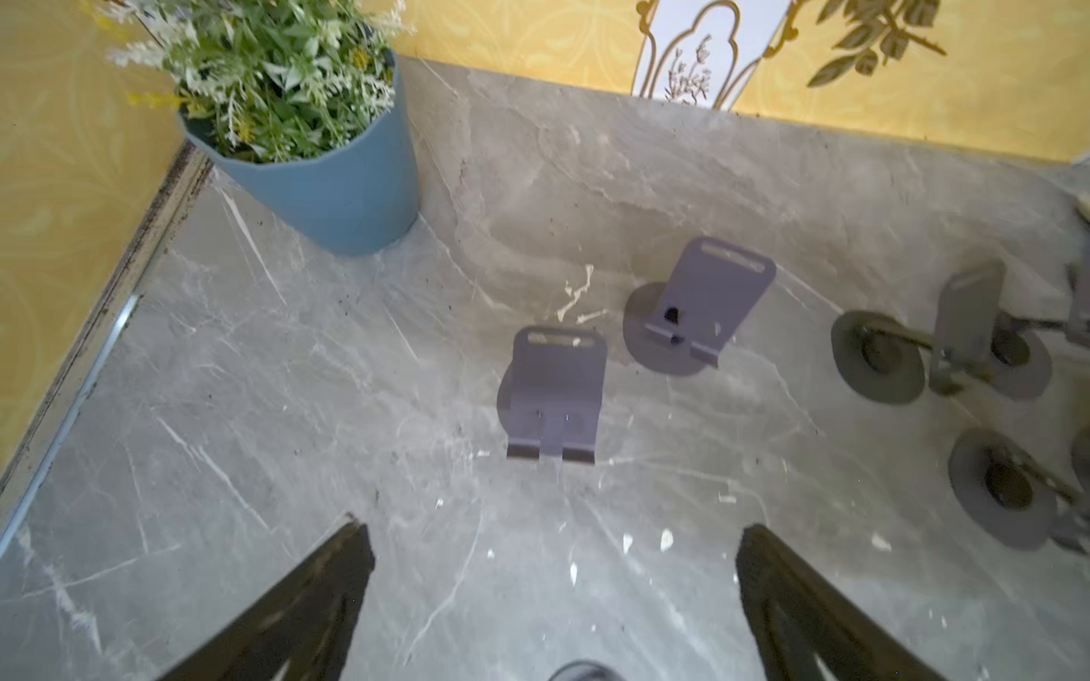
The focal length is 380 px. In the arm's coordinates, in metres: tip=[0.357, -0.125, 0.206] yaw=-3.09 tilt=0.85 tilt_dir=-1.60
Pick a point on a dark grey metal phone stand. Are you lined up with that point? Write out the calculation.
Dark grey metal phone stand: pixel (683, 315)
Where the gripper would land if it went straight down: (521, 509)
Gap right in the image ≈ 0.114 m
Gap up in the image ≈ 0.123 m
Image right, in the arm's axes = (cos(yaw), sin(yaw)) = (cos(-3.09), sin(-3.09)) = (-0.999, -0.052)
Image up, in the arm's axes = (-sin(yaw), cos(yaw)) = (0.052, -0.999)
Move = gap right × image right + gap up × image up = 0.114 × (-0.999, -0.052) + 0.123 × (0.052, -0.999) = (-0.107, -0.129) m
New position = tip + move = (0.357, -0.125) + (-0.107, -0.129) = (0.250, -0.254) m
Distance to move = √((-0.107)² + (-0.129)²) = 0.168 m
Lined up (within 0.02 m)? 0.168 ≥ 0.02, so no
